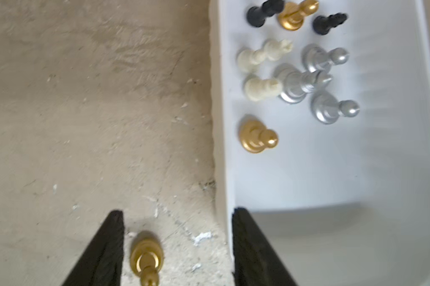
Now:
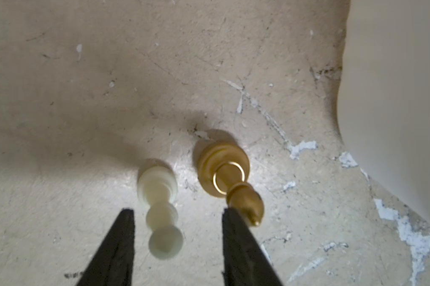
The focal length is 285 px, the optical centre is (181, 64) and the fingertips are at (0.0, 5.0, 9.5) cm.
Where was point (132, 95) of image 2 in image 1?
[87, 212]
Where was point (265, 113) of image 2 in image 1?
[173, 216]
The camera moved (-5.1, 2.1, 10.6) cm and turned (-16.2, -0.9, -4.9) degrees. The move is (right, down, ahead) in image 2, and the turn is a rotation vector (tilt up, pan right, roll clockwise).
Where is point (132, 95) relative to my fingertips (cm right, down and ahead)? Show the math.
In image 1: (87, 212)
Lens distortion: small
Corrected for the turn = (87, 212) rotated by (16.2, 0.9, 4.9) degrees = (92, 113)
Parallax in x = 92 − 132 = -40 px
Pixels from centre = 92 − 181 = -89 px
Depth = (focal length × move right − pixels from centre × move ahead) ÷ parallax = (285 × (-5.1) − (-89) × 10.6) ÷ (-40) = (-1453.5 − (-943.4)) ÷ (-40) = -510.1 ÷ (-40) = 12.8 cm
Right of the camera = (x − centre x) × depth ÷ focal length = (132 − 181) × 12.8 ÷ 285 = -2.2 cm
Down from the camera = (y − centre y) × depth ÷ focal length = (95 − 64) × 12.8 ÷ 285 = 1.4 cm
Offset = (right, down, depth) − fingertips = (-2.2, 1.4, 12.8) − (0.0, 5.0, 9.5) = (-2.2, -3.6, 3.3) cm
If I closed now, would that point be between the fingertips? no
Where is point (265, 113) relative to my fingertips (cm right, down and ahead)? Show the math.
In image 1: (173, 216)
Lens distortion: small
Corrected for the turn = (173, 216) rotated by (16.2, 0.9, 4.9) degrees = (170, 123)
Parallax in x = 170 − 265 = -95 px
Pixels from centre = 170 − 181 = -11 px
Depth = (focal length × move right − pixels from centre × move ahead) ÷ parallax = (285 × (-5.1) − (-11) × 10.6) ÷ (-95) = (-1453.5 − (-116.6)) ÷ (-95) = -1336.9 ÷ (-95) = 14.1 cm
Right of the camera = (x − centre x) × depth ÷ focal length = (265 − 181) × 14.1 ÷ 285 = 4.2 cm
Down from the camera = (y − centre y) × depth ÷ focal length = (113 − 64) × 14.1 ÷ 285 = 2.4 cm
Offset = (right, down, depth) − fingertips = (4.2, 2.4, 14.1) − (0.0, 5.0, 9.5) = (4.2, -2.6, 4.6) cm
If I closed now, would that point be between the fingertips? no
